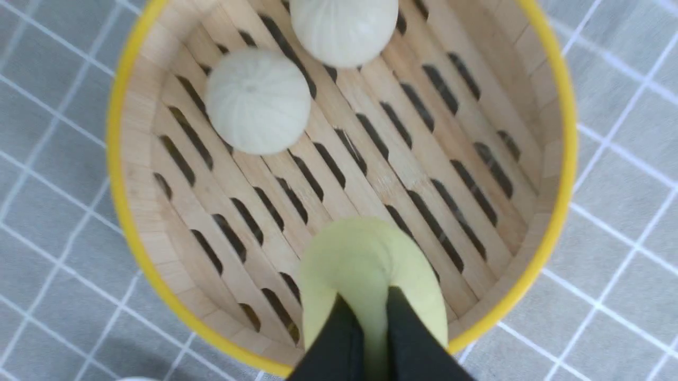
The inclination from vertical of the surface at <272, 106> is 58°.
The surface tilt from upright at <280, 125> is 42°.
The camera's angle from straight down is 7°.
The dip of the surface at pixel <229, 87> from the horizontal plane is 16°.
